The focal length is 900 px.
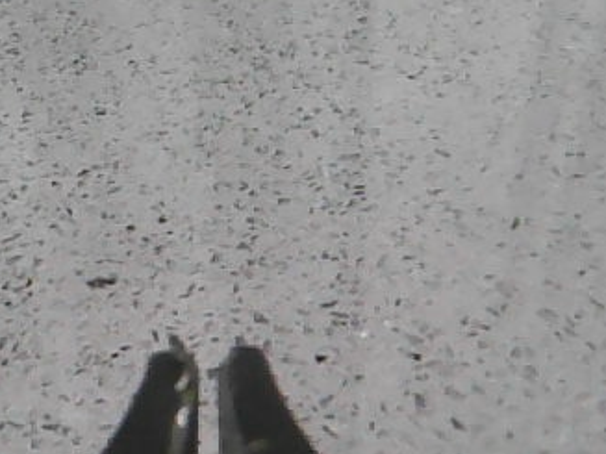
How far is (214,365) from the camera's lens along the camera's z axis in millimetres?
108

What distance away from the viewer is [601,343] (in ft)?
0.583

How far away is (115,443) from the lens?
9.0 cm

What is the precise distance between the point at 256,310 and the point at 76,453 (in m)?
0.046

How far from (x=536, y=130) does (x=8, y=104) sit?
13.9cm

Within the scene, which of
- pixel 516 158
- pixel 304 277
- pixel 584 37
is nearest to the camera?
pixel 304 277

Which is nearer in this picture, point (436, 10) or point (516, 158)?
point (516, 158)

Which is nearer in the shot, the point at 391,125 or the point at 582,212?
the point at 582,212

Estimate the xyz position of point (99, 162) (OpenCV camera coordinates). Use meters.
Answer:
(-0.051, -0.016, 0.222)

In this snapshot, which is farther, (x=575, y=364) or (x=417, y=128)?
(x=417, y=128)

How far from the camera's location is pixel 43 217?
0.675 ft

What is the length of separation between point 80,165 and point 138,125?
0.071 ft

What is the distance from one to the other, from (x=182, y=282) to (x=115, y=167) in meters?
0.046

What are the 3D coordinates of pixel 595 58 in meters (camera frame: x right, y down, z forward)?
(0.078, -0.046, 0.255)

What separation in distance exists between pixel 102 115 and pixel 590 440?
0.465 feet

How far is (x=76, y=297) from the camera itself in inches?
7.32

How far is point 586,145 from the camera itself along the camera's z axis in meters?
0.225

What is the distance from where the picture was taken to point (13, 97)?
0.805 feet

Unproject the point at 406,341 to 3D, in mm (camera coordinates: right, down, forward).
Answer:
(19, 22, 178)

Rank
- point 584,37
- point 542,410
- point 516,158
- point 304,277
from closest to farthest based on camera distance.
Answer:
point 542,410
point 304,277
point 516,158
point 584,37

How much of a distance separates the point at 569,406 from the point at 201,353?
0.066m

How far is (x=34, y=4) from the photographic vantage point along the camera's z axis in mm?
288

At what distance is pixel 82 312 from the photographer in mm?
183
